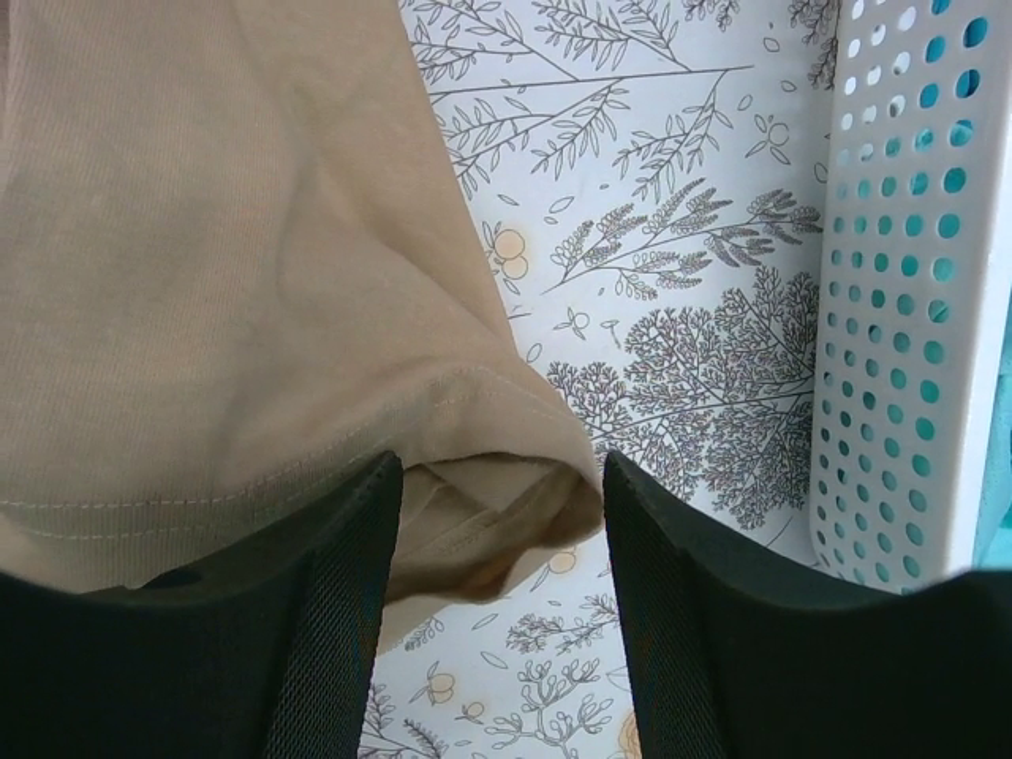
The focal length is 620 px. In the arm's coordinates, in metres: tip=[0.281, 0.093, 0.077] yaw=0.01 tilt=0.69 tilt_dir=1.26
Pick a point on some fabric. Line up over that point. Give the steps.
Fabric: pixel (155, 394)
Going straight down, the gripper lands at: (491, 452)
Error right in the image ≈ -0.070 m
Error up in the image ≈ 0.025 m
Image right, in the arm's axes = (cos(yaw), sin(yaw)) = (cos(0.01), sin(0.01)) = (1.000, 0.010)
Image up, in the arm's axes = (-sin(yaw), cos(yaw)) = (-0.010, 1.000)
Move = error right * image right + error up * image up = -0.070 * (1.000, 0.010) + 0.025 * (-0.010, 1.000) = (-0.070, 0.024) m
Goal = tip + move = (0.281, 0.093) + (-0.070, 0.024) = (0.211, 0.117) m
Length of the move = sqrt((-0.070)^2 + 0.024^2) = 0.074 m
Lined up already (within 0.02 m)? 0.074 >= 0.02, so no
